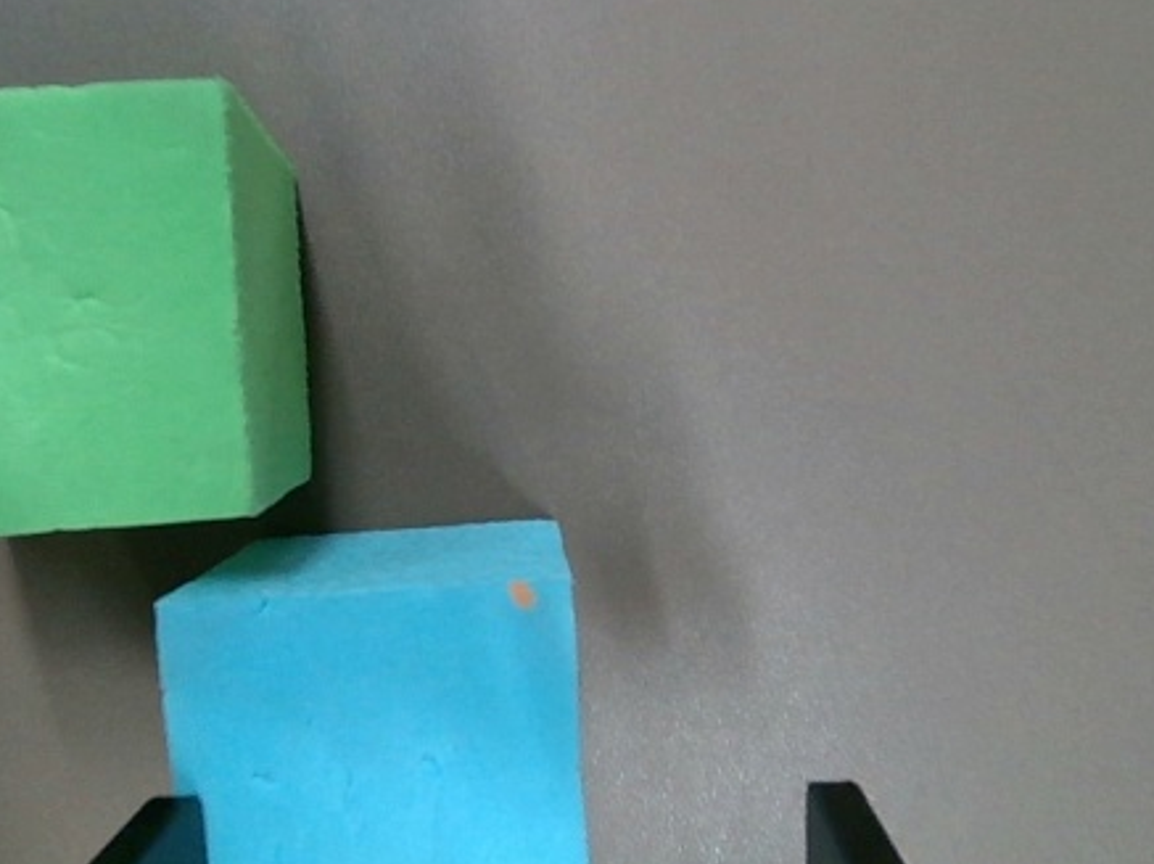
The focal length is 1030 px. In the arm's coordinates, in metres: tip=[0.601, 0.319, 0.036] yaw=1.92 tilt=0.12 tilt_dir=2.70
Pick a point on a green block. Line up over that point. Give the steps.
Green block: pixel (46, 278)
Going straight down, the gripper lands at: (509, 799)
Offset right in the picture ≈ -0.062 m
Offset up in the picture ≈ 0.081 m
Picture right, in the arm's axes = (cos(yaw), sin(yaw)) = (cos(1.92), sin(1.92)) = (-0.342, 0.940)
Picture up, in the arm's axes = (-sin(yaw), cos(yaw)) = (-0.940, -0.342)
Move = offset right * picture right + offset up * picture up = -0.062 * (-0.342, 0.940) + 0.081 * (-0.940, -0.342) = (-0.055, -0.086) m
Target = tip + move = (0.601, 0.319) + (-0.055, -0.086) = (0.546, 0.233) m
Length of the move = sqrt((-0.055)^2 + (-0.086)^2) = 0.102 m
Lined up already (within 0.02 m)? 0.102 >= 0.02, so no
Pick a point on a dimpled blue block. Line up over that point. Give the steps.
Dimpled blue block: pixel (368, 685)
Going straight down, the gripper lands at: (509, 799)
Offset right in the picture ≈ -0.020 m
Offset up in the picture ≈ 0.024 m
Picture right, in the arm's axes = (cos(yaw), sin(yaw)) = (cos(1.92), sin(1.92)) = (-0.342, 0.940)
Picture up, in the arm's axes = (-sin(yaw), cos(yaw)) = (-0.940, -0.342)
Move = offset right * picture right + offset up * picture up = -0.020 * (-0.342, 0.940) + 0.024 * (-0.940, -0.342) = (-0.016, -0.027) m
Target = tip + move = (0.601, 0.319) + (-0.016, -0.027) = (0.585, 0.292) m
Length of the move = sqrt((-0.016)^2 + (-0.027)^2) = 0.031 m
Lined up already (within 0.02 m)? 0.031 >= 0.02, so no
